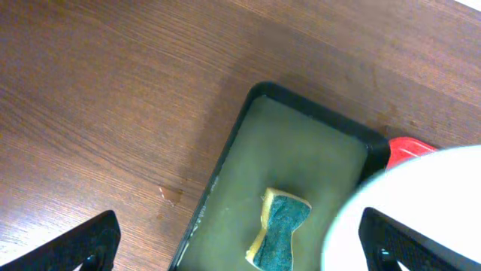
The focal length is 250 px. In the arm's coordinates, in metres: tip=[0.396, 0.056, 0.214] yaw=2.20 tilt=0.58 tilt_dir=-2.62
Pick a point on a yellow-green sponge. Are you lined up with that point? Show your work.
Yellow-green sponge: at (279, 225)
Where the gripper would land: (228, 183)
Gap right in the image: about 0.062 m
Gap up in the image: about -0.047 m
Image right, in the arm's axes = (cos(yaw), sin(yaw)) = (cos(2.20), sin(2.20)) = (-0.589, 0.808)
Image up, in the arm's axes = (-sin(yaw), cos(yaw)) = (-0.808, -0.589)
Move = gap right * image right + gap up * image up = 0.062 * (-0.589, 0.808) + (-0.047) * (-0.808, -0.589) = (0.001, 0.078) m
Target = tip + move = (0.396, 0.056) + (0.001, 0.078) = (0.397, 0.134) m
Length of the move = sqrt(0.001^2 + 0.078^2) = 0.078 m
Lined up (within 0.02 m)? 0.078 >= 0.02, so no
